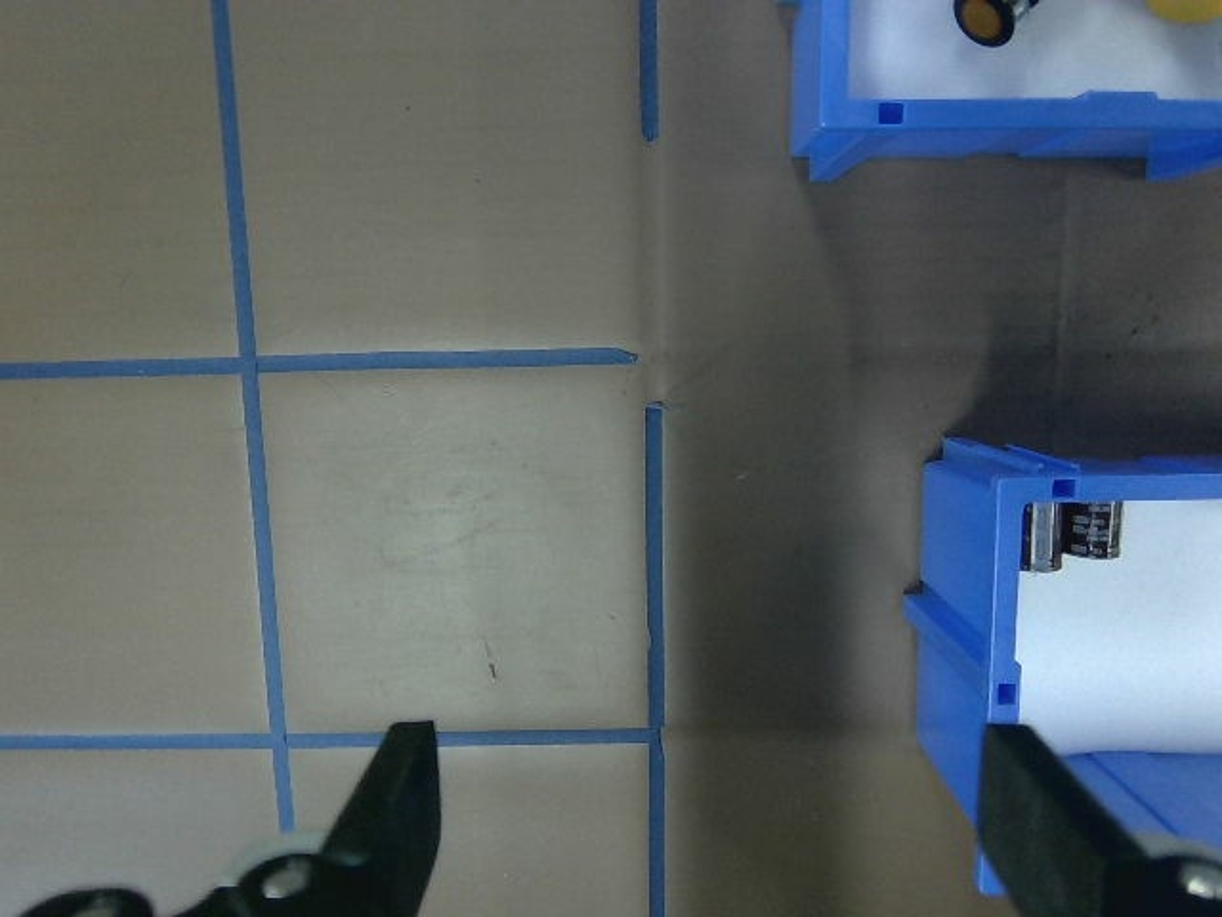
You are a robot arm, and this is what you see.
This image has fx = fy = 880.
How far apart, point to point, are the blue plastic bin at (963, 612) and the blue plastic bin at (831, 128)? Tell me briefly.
It comes to 25.8 cm.
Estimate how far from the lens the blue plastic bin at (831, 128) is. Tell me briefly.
Somewhere near 36.8 cm.
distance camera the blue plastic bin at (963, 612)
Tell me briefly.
I'd say 46.7 cm.
